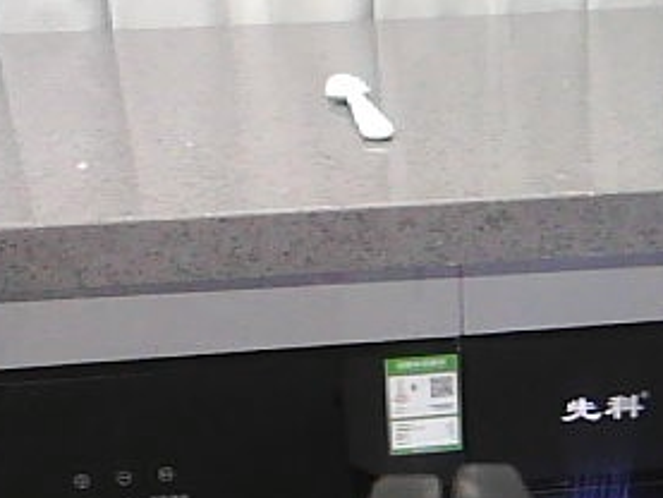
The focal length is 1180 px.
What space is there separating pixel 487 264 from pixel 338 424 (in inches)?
5.33

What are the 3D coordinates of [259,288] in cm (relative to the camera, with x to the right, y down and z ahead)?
(-4.0, 2.3, 68.3)

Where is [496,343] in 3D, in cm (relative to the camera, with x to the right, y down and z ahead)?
(9.8, 5.7, 70.5)

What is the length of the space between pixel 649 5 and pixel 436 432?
702mm

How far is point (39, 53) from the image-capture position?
3.751 ft

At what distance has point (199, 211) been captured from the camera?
26.49 inches

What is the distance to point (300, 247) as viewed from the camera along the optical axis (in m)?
0.671

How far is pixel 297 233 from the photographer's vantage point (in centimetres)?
66.8

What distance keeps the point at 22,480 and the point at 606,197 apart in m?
0.378

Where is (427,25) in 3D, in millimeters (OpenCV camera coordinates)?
(97, -226, 1202)

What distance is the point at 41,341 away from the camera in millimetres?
694

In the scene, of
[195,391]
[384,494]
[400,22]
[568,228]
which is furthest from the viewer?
[400,22]

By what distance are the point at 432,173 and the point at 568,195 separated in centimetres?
9.1

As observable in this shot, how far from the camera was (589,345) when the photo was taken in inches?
27.81

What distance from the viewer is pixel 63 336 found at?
0.694m

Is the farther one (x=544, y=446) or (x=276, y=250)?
(x=544, y=446)

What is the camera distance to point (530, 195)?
26.07 inches

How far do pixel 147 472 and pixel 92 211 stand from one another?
6.38 inches

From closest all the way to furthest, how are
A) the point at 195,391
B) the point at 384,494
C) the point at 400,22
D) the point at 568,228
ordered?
the point at 384,494 < the point at 568,228 < the point at 195,391 < the point at 400,22

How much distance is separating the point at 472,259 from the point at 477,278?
0.015 metres

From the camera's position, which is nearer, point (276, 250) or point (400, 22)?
point (276, 250)

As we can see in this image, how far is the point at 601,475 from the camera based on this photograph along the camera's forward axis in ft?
2.418
